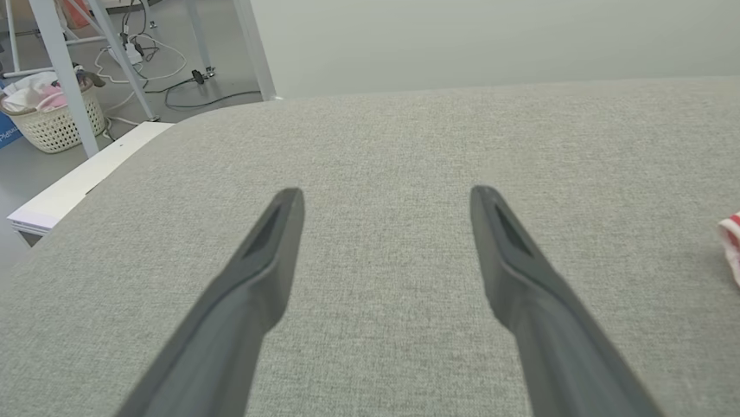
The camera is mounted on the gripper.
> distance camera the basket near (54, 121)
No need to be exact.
roughly 121 cm
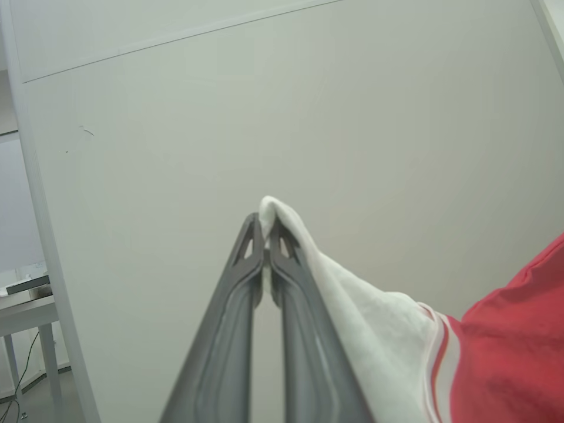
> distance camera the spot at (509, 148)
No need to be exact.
roughly 64 cm
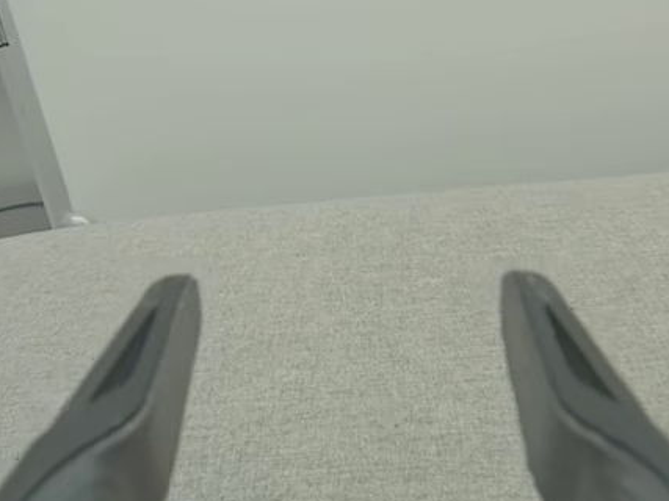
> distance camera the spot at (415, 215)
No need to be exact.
roughly 45 cm
